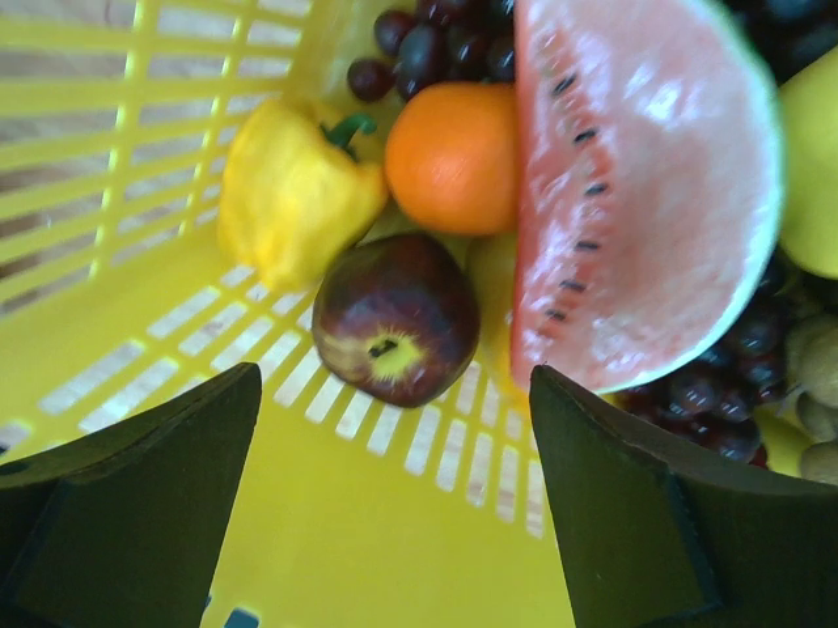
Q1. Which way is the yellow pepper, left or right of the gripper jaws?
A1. left

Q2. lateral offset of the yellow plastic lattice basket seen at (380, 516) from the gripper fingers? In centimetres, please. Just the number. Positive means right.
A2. -0.7

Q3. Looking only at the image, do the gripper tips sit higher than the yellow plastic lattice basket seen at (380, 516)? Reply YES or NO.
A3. YES.

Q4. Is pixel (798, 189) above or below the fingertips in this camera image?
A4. Above.

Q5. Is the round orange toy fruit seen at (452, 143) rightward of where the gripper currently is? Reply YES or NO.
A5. YES.

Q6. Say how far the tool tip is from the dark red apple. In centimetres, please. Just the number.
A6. 4.8

